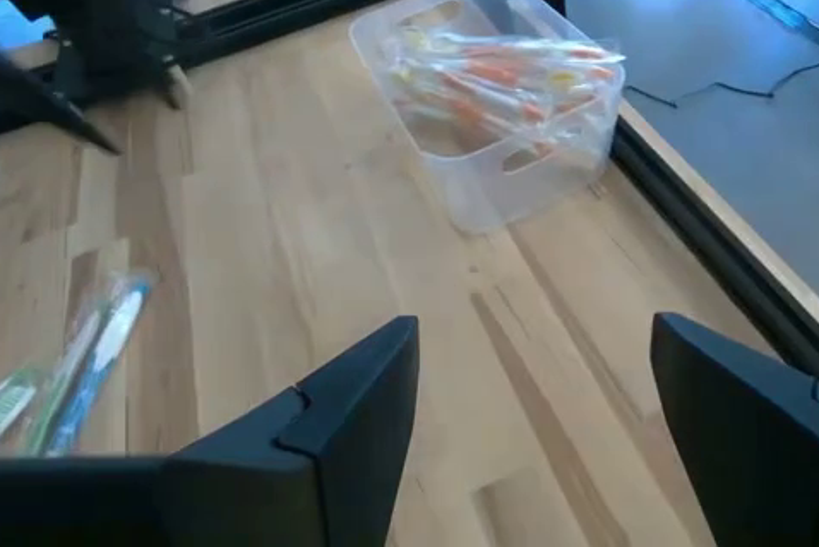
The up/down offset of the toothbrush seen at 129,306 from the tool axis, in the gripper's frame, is 4.8in down.
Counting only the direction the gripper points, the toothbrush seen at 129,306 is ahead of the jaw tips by 9.6in.
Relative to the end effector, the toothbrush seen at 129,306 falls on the left.
